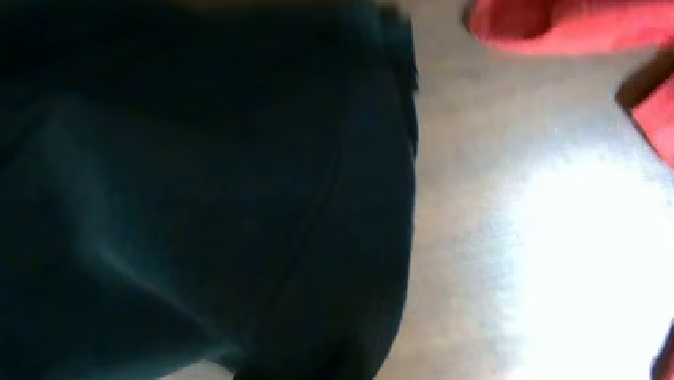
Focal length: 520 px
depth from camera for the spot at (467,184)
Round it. roughly 36 centimetres
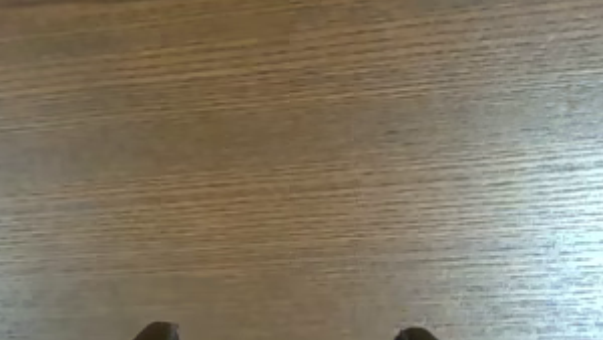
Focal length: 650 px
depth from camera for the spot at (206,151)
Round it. roughly 23 centimetres
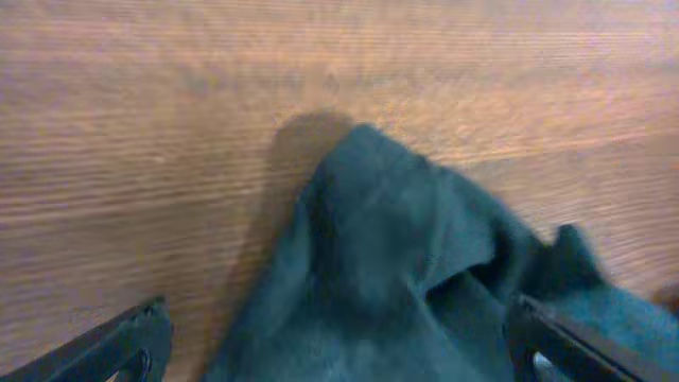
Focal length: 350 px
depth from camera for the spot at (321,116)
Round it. roughly 14 centimetres
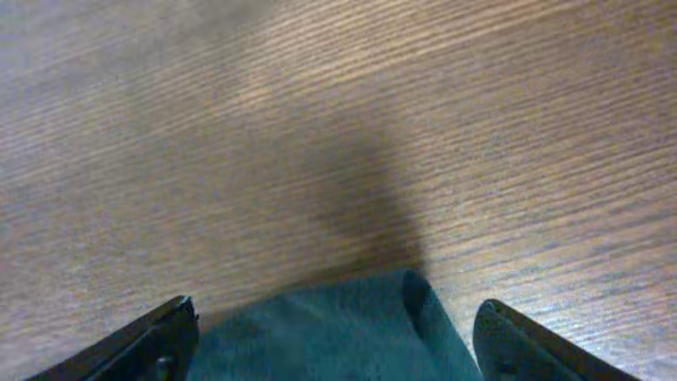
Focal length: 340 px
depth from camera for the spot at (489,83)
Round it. roughly 13 centimetres
